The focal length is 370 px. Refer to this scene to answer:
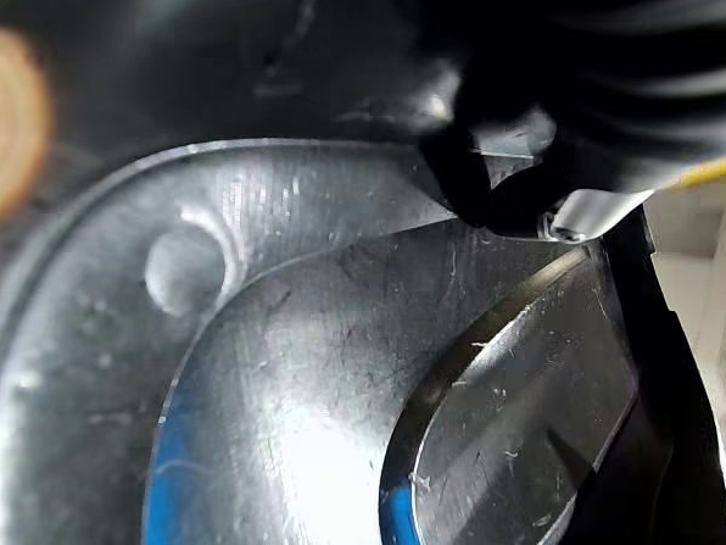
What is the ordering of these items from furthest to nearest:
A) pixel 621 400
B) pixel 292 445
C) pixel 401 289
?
pixel 621 400 > pixel 401 289 > pixel 292 445

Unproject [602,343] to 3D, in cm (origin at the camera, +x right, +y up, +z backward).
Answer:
(10.9, -3.2, -16.1)

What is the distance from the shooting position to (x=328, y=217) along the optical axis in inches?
2.65

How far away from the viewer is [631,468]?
14.1 centimetres

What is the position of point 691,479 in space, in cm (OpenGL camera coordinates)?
(11.9, -7.5, -12.4)

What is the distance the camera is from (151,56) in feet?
0.154

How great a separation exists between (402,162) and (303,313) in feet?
0.168

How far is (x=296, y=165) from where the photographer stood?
64 mm

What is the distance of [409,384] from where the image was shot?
0.078 meters

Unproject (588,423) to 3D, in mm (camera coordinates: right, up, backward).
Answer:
(92, -61, -143)

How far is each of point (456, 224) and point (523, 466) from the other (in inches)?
3.01

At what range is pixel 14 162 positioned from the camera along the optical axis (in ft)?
0.124

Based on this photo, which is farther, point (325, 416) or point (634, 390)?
point (634, 390)

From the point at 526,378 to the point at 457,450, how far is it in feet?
0.136

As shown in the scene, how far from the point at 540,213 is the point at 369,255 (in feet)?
0.122

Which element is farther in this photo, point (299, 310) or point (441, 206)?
point (441, 206)

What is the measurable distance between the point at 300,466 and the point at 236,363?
0.069ft

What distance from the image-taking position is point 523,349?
0.373 feet

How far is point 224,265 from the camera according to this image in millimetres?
54

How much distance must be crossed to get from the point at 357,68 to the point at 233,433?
0.067 m

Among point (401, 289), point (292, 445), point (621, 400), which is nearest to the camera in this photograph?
point (292, 445)

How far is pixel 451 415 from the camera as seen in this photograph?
0.086 meters

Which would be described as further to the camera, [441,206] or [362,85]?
[441,206]
